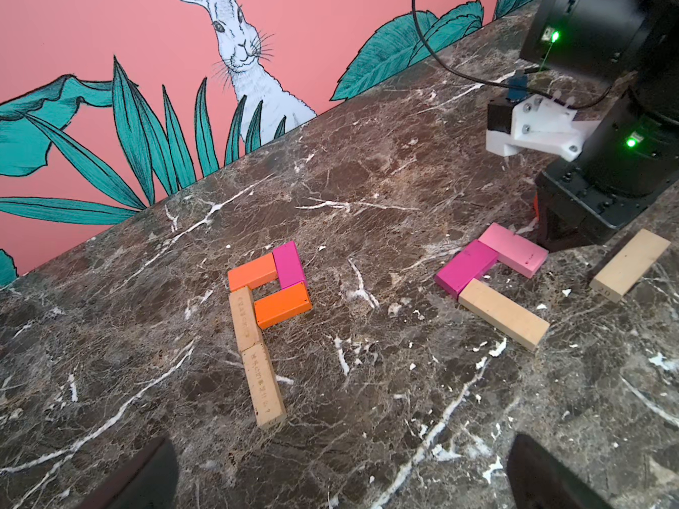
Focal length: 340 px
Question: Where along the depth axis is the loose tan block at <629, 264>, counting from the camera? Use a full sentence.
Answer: The camera is separated from the loose tan block at <629, 264> by 12.2 inches.

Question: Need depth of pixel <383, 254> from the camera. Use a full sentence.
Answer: The camera sees pixel <383, 254> at a depth of 15.7 inches.

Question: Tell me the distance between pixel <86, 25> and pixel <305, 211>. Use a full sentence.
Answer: Going straight from pixel <86, 25> to pixel <305, 211> covers 13.6 inches.

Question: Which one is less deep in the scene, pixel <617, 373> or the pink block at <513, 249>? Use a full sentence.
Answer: Out of pixel <617, 373> and the pink block at <513, 249>, closest to the camera is pixel <617, 373>.

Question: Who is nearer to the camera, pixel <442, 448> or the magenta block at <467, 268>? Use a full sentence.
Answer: Comparing pixel <442, 448> with the magenta block at <467, 268>, the nearer to the camera is pixel <442, 448>.

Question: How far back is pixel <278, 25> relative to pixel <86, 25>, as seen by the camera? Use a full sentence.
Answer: How much farther pixel <278, 25> is than pixel <86, 25> from the camera: 3.8 inches.

